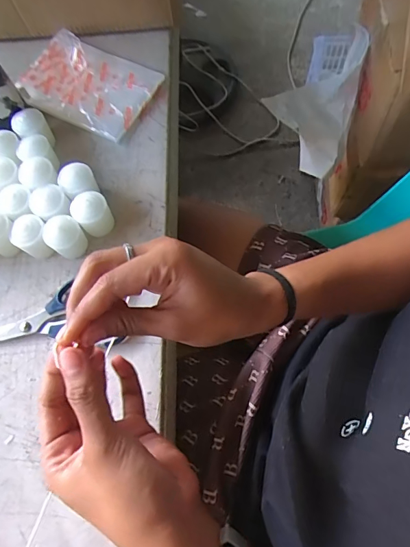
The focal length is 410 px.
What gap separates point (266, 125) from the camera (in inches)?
55.74

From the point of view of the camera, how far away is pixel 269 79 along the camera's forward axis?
1589 mm

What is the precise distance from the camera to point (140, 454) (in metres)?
0.235

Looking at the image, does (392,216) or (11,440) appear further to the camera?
(392,216)

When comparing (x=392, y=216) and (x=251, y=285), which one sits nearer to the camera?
(x=251, y=285)

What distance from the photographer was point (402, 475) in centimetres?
21.8

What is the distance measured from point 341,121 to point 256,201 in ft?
1.902

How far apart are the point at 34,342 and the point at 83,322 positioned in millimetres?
215

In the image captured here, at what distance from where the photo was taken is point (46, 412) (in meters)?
0.255

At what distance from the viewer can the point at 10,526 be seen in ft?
1.201

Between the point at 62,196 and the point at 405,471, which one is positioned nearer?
the point at 405,471

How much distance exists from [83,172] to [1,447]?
0.955 ft

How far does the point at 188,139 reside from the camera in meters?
1.432

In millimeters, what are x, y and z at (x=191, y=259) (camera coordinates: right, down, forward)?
(-8, -9, 257)

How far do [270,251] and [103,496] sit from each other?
38.0 centimetres

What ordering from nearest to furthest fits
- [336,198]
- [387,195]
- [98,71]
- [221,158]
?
1. [98,71]
2. [387,195]
3. [336,198]
4. [221,158]

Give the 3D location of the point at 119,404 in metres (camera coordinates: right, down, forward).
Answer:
(-0.063, 0.096, 0.299)

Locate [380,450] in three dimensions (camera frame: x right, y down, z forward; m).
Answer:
(0.104, 0.105, 0.243)

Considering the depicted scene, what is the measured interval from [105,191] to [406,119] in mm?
484

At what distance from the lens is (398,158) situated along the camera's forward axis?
0.754 m

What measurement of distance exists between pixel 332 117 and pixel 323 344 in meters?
0.523

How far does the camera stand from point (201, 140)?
1.437 meters

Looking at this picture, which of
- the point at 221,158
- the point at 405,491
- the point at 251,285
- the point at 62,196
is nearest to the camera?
the point at 405,491
